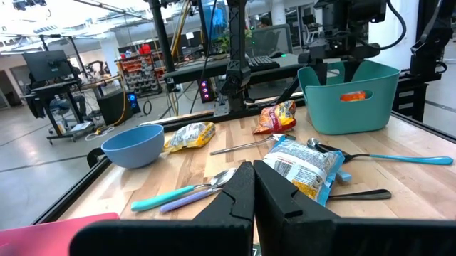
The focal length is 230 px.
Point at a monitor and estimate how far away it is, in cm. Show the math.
Pixel: (48, 64)
Opposite edges: (45, 51), (50, 78)
Apparent size = √((50 - 45)² + (78 - 51)²) = 27 px
Actual size ≈ 36.3 cm
Distance = focal length · actual size / apparent size = 230 · 36.3 / 27 = 309.2 cm
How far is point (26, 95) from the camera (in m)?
3.052
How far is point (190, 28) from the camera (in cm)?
419.0
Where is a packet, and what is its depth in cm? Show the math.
Pixel: (192, 136)
Opposite edges: (168, 140), (214, 131)
Apparent size = √((214 - 168)² + (140 - 131)²) = 47 px
Actual size ≈ 12.2 cm
Distance = focal length · actual size / apparent size = 230 · 12.2 / 47 = 59.7 cm
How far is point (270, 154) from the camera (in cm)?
37.1
